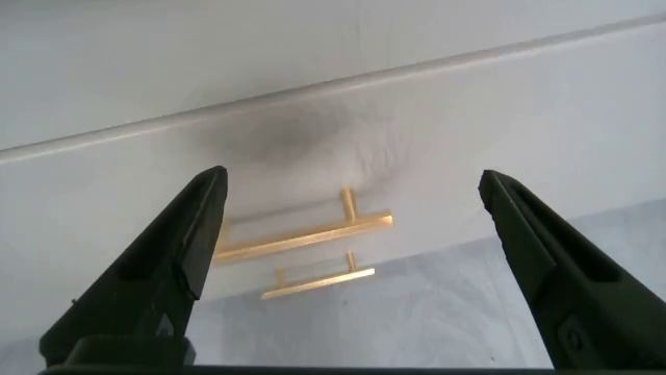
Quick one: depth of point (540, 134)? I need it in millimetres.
276
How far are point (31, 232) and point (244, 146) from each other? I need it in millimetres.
155
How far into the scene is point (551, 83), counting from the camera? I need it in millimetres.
215
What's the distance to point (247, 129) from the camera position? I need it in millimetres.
180
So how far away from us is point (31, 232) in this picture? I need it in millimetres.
217
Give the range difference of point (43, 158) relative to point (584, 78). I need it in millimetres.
-58
